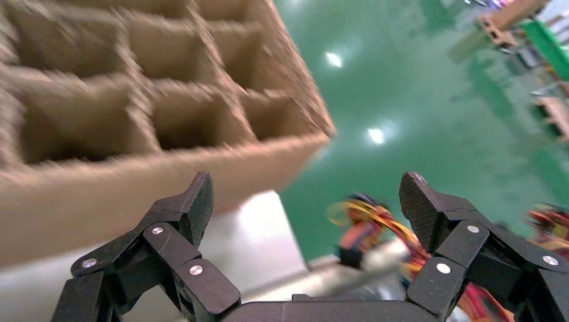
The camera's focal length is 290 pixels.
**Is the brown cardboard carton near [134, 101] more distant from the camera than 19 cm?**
yes

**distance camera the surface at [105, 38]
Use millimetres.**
Looks like 280 mm.

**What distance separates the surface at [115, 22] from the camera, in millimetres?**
About 271 mm from the camera.

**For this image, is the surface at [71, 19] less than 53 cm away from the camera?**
yes

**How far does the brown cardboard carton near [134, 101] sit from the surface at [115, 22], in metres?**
Around 0.077 m.

